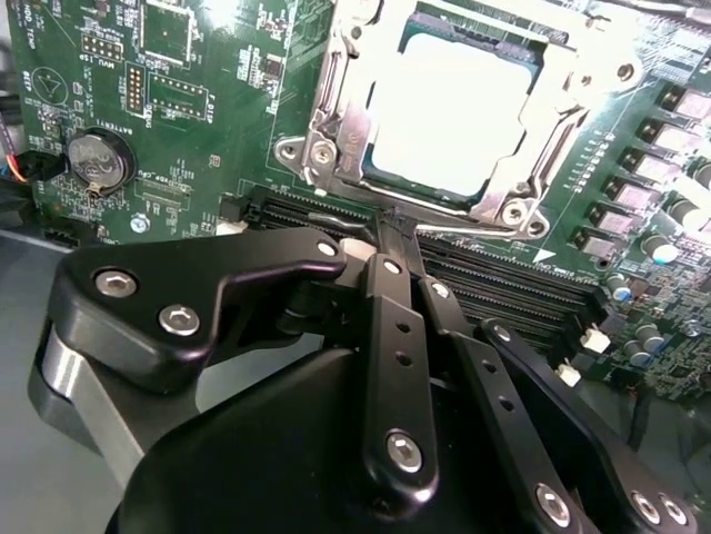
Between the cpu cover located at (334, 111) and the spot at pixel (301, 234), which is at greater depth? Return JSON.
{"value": "cpu cover located at (334, 111)"}
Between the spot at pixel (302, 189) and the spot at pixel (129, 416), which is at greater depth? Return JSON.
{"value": "spot at pixel (302, 189)"}
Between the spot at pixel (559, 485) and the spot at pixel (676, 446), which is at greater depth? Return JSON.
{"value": "spot at pixel (676, 446)"}
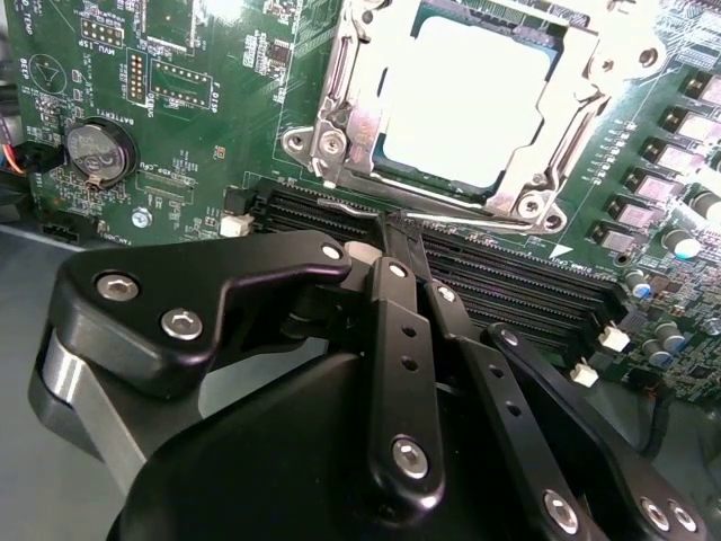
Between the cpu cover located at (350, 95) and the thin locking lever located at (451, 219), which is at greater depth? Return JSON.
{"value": "thin locking lever"}
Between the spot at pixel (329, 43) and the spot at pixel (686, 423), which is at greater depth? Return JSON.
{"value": "spot at pixel (686, 423)"}
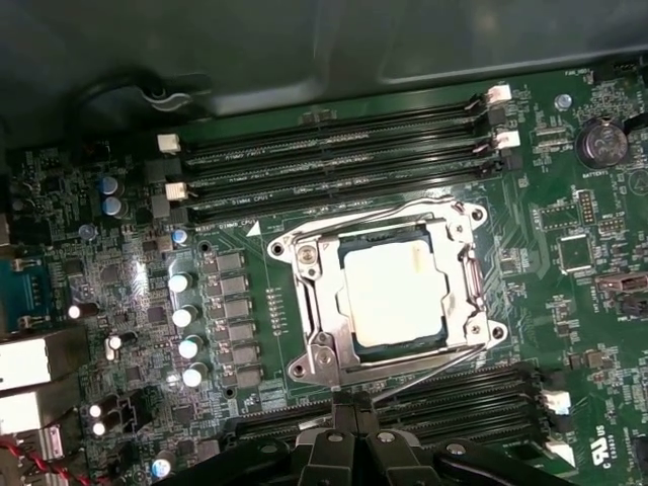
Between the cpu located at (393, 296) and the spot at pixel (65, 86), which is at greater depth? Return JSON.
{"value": "cpu located at (393, 296)"}
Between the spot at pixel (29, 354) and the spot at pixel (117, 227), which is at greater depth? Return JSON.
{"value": "spot at pixel (117, 227)"}
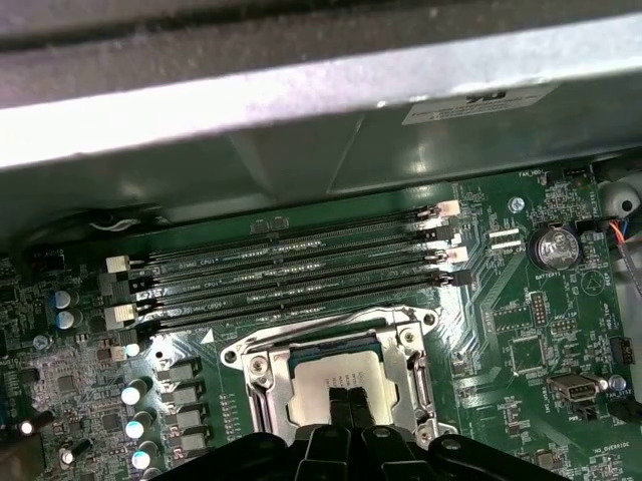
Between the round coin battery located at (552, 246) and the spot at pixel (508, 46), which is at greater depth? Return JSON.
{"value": "round coin battery located at (552, 246)"}
